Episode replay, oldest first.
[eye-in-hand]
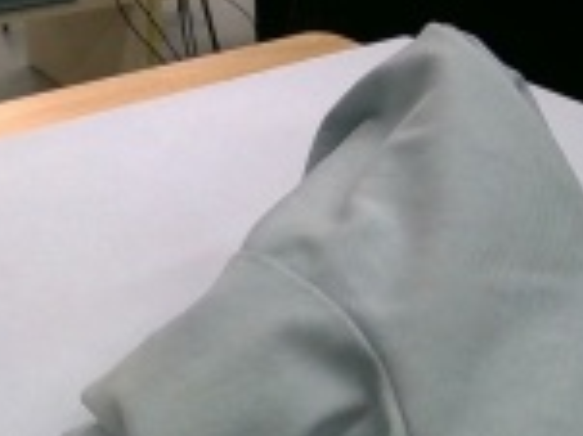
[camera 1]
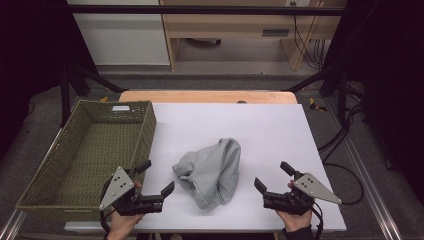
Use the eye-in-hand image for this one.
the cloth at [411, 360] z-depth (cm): 20.8
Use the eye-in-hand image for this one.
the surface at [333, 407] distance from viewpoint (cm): 21.2
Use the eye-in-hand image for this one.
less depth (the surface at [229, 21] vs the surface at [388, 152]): surface at [388, 152]
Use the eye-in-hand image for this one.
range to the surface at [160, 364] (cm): 22.6
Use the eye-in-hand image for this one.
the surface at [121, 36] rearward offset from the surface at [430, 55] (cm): 154.9
